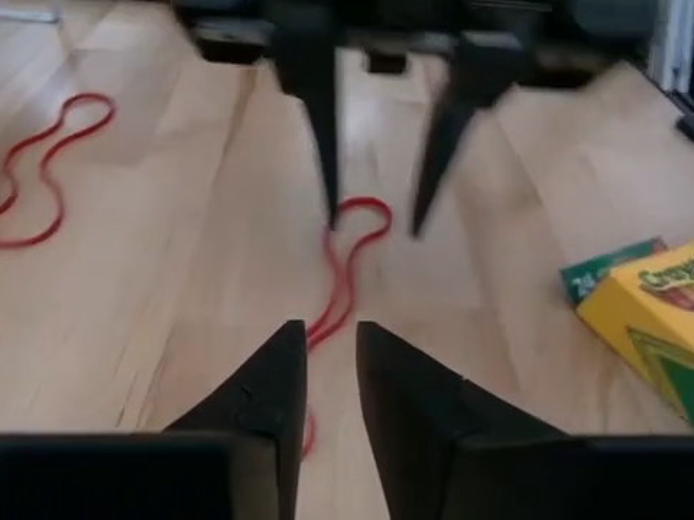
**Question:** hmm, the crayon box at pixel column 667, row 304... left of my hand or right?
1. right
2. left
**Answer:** 1

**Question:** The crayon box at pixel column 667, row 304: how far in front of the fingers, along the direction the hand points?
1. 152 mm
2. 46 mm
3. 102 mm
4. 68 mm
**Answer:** 4

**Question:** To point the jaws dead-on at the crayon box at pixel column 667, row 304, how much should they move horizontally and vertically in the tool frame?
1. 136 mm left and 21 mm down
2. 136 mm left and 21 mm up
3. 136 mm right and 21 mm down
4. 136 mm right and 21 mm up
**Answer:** 3

